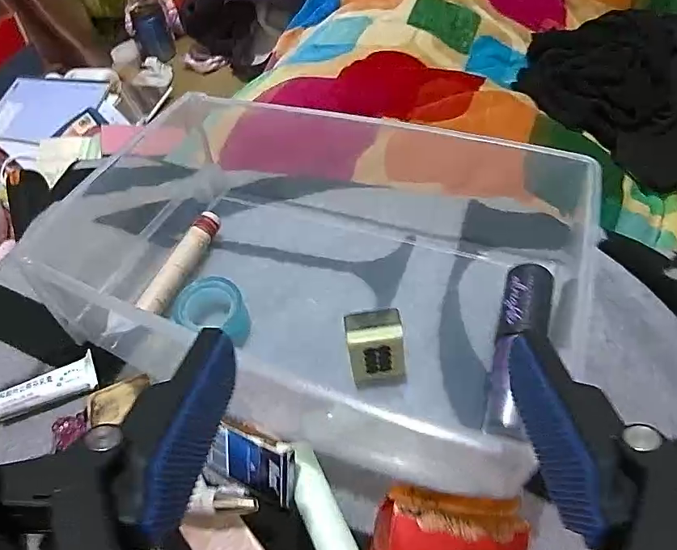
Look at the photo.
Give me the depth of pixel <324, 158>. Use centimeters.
Approximately 29.6 centimeters.
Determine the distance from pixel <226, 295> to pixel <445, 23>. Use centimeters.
roughly 56.4 centimeters
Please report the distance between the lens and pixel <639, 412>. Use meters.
0.204 meters, roughly.
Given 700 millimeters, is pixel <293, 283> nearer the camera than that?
Yep
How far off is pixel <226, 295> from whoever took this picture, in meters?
Looks like 0.264 meters.
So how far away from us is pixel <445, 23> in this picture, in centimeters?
Estimated at 63.5 centimeters.
